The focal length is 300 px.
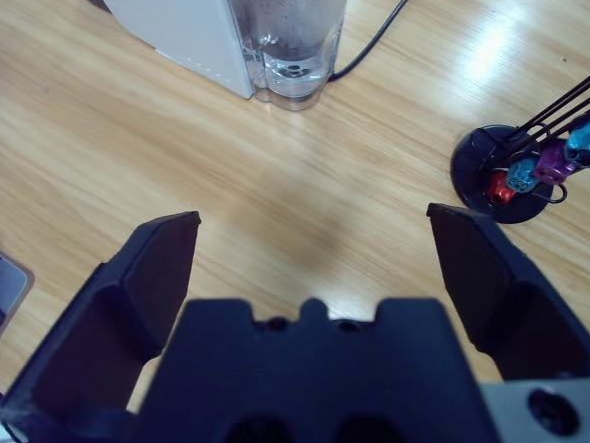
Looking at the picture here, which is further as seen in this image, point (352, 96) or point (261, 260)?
point (352, 96)

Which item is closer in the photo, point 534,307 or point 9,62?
point 534,307

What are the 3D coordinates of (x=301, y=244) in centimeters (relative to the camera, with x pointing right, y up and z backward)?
(0.7, -2.4, -30.4)

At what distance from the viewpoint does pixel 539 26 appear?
350 mm

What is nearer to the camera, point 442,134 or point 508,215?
point 508,215

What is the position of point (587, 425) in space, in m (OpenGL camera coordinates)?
(0.045, -0.031, -0.040)

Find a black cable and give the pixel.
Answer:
(379, 35)

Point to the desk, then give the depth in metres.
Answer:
(135, 145), 0.330 metres

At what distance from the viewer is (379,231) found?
30.5 cm

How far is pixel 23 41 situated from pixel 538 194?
608mm

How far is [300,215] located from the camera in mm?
310

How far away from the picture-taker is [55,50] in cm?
35.6

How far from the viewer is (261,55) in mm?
265

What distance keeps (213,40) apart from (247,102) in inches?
2.99

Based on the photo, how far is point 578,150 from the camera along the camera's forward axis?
0.19 m

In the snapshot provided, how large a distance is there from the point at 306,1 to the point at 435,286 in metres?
0.27

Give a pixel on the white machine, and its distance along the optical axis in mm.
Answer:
(180, 20), 270 mm

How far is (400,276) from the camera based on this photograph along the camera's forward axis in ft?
0.97

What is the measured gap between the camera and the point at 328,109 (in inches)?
13.16

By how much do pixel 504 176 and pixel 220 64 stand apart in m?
0.30

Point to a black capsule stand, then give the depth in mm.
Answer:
[483,170], 302 mm
